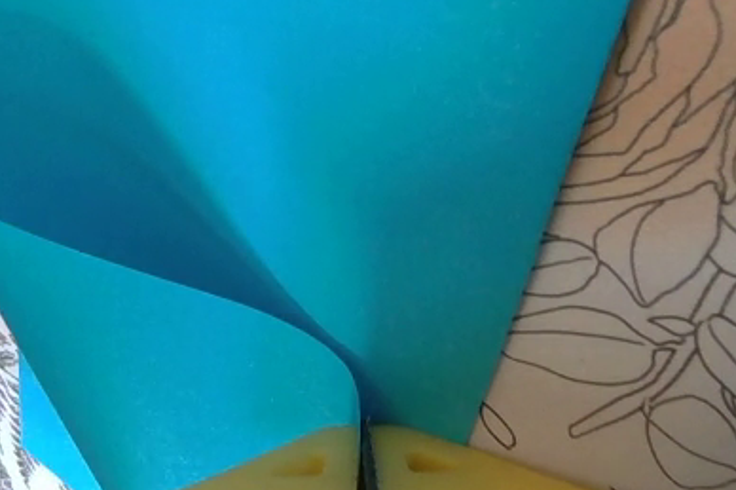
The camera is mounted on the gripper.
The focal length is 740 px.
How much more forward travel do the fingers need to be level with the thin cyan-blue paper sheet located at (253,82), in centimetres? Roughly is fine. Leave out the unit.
1

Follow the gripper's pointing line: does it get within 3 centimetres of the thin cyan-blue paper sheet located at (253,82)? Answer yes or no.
no

